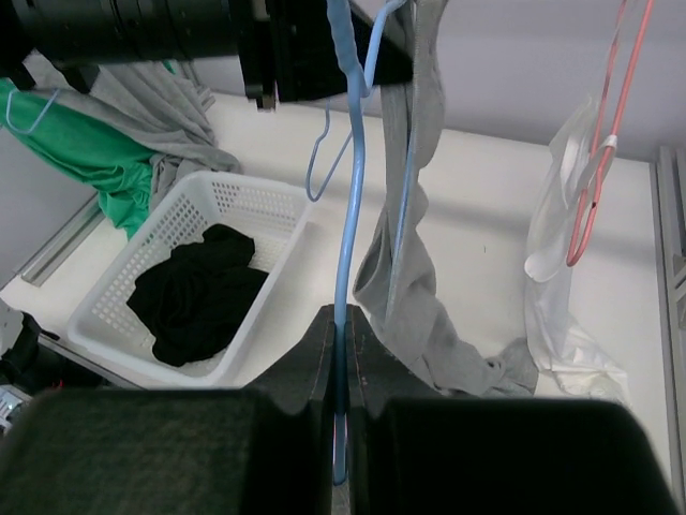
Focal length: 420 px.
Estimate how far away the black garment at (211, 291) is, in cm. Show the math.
True size ≈ 17.7 cm
Endpoints: (148, 329), (250, 268)
Size in the image = √((250 - 148)² + (329 - 268)²) = 119 px
Distance from the camera = focal length × true size / size in the image = 420 × 17.7 / 119 = 62.5 cm
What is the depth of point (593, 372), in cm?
54.9
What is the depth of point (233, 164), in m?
0.859
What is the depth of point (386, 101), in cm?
26.3
